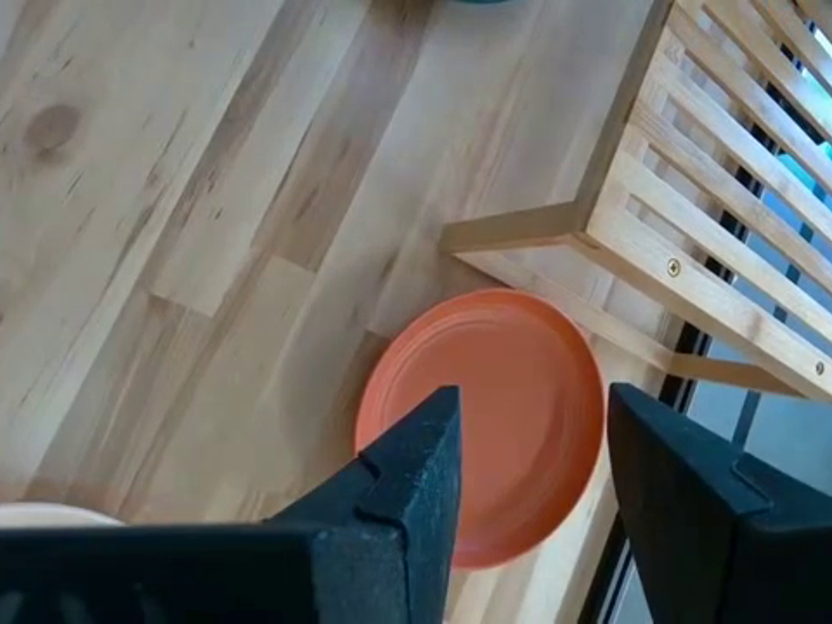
Input: Please estimate how far the terracotta red plate at (494, 344) lies ahead of the gripper tips along its pointing axis.
Output: 280 mm
Input: Relative to the gripper, how far over to the left or right is the terracotta red plate at (494, 344)?
Output: 6 mm to the left
